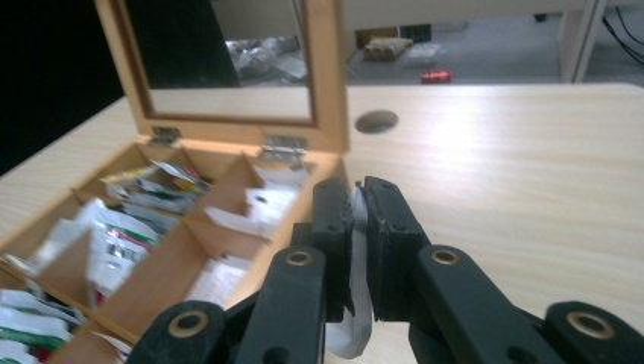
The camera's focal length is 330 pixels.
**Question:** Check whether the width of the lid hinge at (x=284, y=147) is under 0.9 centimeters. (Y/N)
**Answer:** N

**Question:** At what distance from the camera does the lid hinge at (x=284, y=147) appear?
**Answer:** The camera is 24.7 centimeters from the lid hinge at (x=284, y=147).

